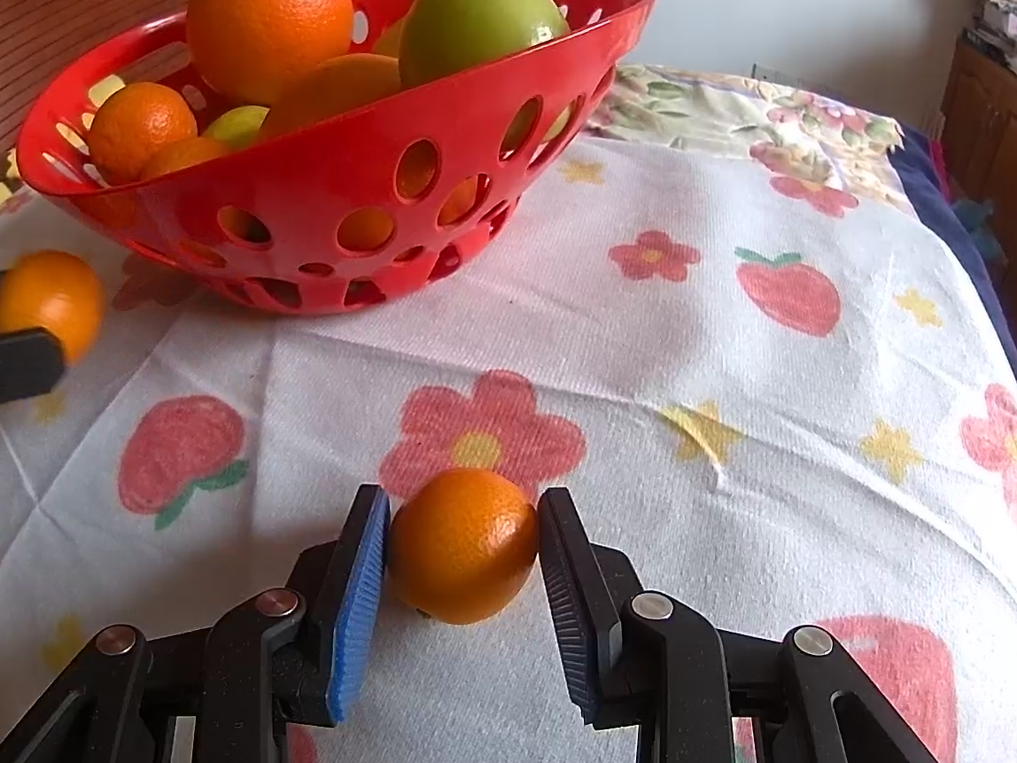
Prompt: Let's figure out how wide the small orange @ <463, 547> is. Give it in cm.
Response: 3.1 centimetres.

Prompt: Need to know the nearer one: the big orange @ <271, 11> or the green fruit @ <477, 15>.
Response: The green fruit.

